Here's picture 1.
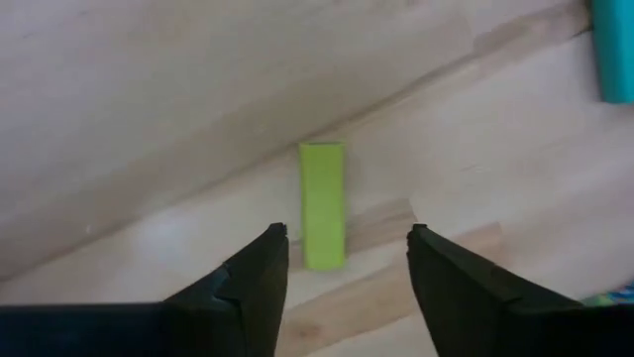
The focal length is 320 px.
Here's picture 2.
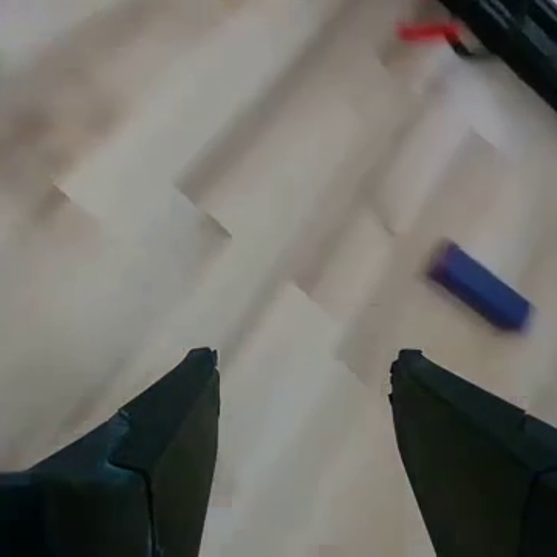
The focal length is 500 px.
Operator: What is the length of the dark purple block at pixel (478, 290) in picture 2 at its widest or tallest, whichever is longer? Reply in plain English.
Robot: Approximately 77 mm.
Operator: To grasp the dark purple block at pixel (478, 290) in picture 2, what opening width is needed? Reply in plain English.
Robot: The dark purple block at pixel (478, 290) in picture 2: about 26 mm.
